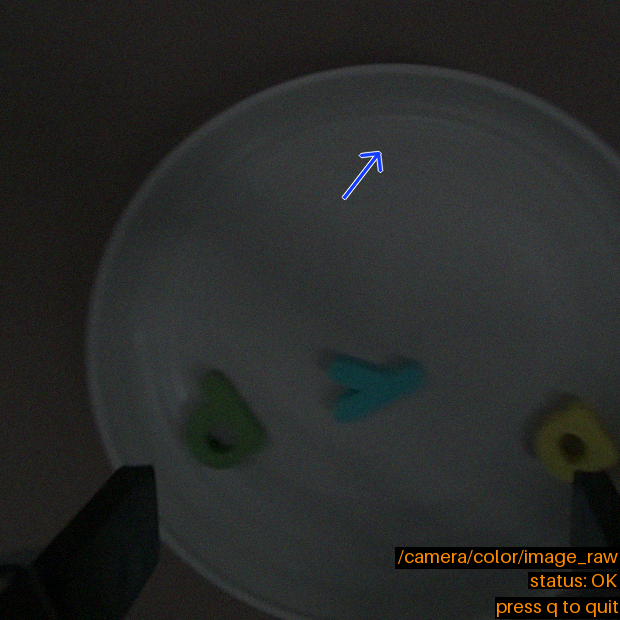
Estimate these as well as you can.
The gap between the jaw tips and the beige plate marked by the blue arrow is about 4.3 in.
